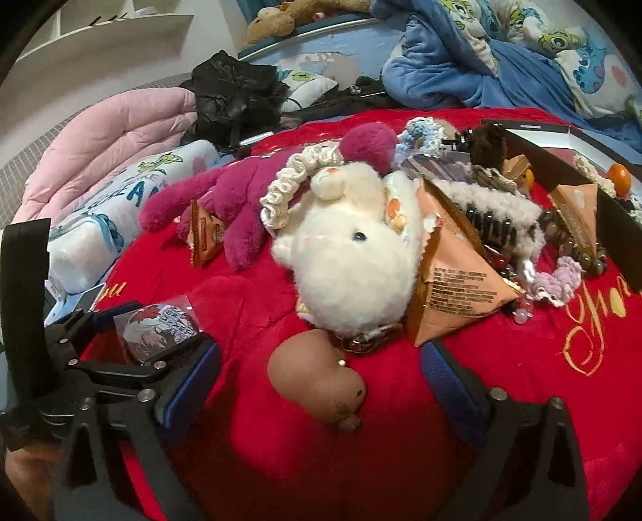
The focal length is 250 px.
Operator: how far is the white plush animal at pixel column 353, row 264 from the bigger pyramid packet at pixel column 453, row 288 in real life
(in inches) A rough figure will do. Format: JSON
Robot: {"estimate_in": 2}
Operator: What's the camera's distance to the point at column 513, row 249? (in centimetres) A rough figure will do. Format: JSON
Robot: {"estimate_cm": 10}
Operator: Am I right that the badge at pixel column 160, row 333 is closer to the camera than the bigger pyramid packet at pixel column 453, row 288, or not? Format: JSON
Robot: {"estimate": false}
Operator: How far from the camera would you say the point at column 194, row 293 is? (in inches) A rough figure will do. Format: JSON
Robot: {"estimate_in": 7}
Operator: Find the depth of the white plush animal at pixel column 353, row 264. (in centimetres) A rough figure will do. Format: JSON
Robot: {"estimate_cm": 9}
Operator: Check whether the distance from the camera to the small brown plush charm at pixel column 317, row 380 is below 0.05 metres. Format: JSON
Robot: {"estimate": false}
